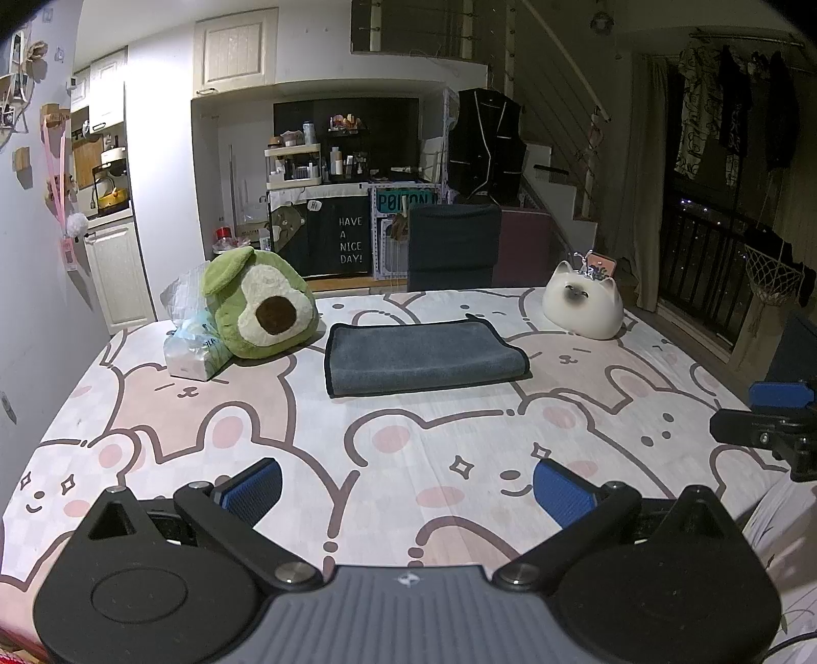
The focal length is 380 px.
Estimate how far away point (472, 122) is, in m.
1.799
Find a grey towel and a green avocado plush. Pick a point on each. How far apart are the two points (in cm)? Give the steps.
Grey towel: pixel (424, 356), depth ≈ 58.6 cm
Green avocado plush: pixel (261, 302), depth ≈ 56.2 cm
Gap in the image plane ≈ 27.0 cm
Depth gap = 58.6 - 56.2 = 2.4 cm
Distance = sqrt(gap in the image plane^2 + depth gap^2) = sqrt(27.0^2 + 2.4^2) = 27.1 cm
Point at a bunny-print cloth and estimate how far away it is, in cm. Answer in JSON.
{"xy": [409, 440], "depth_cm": 45.0}
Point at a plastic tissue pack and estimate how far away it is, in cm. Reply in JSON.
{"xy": [192, 348], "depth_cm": 51.2}
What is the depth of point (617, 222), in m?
2.737
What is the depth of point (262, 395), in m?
0.514
